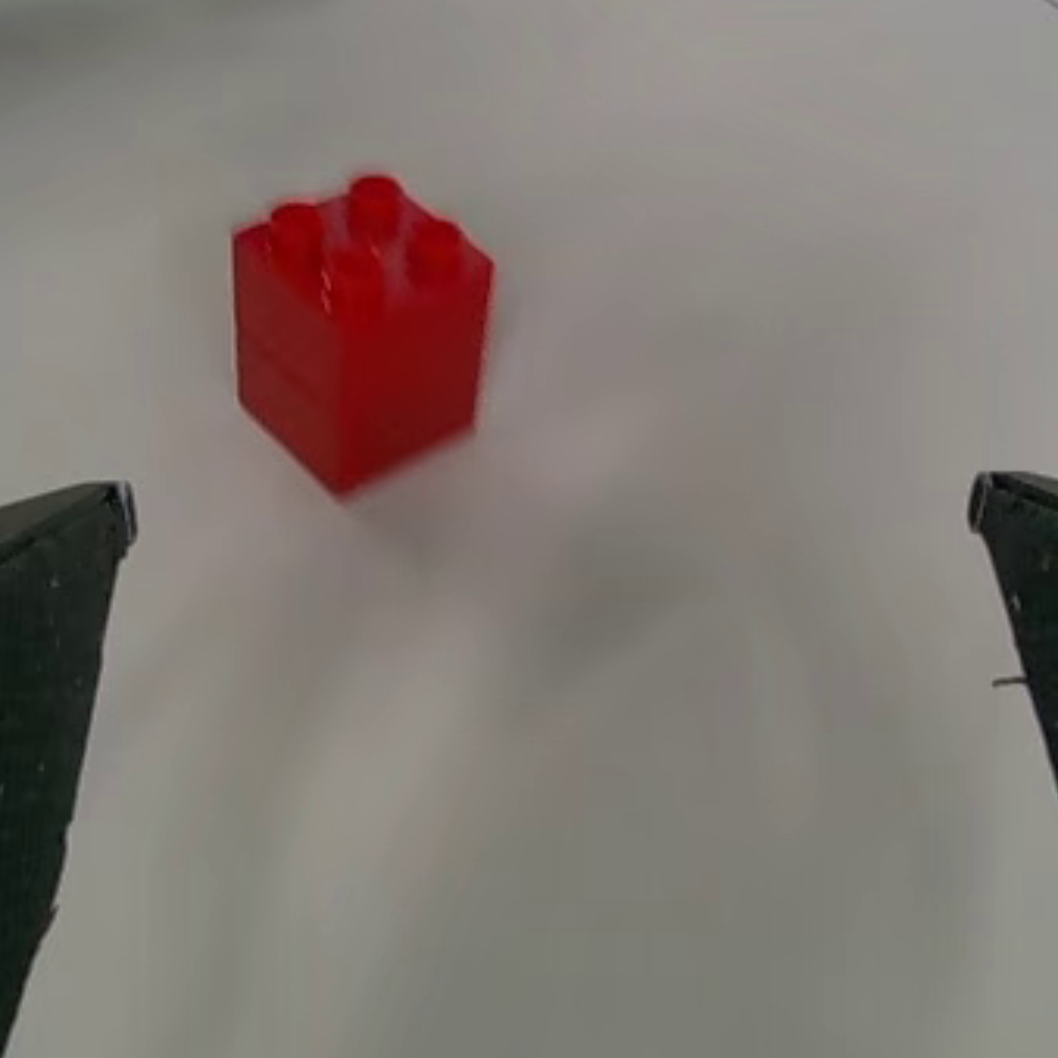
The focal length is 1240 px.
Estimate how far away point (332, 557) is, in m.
0.200
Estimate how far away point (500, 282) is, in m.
0.258
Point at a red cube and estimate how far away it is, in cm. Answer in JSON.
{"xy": [366, 294], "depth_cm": 18.7}
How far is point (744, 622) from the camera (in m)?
0.197
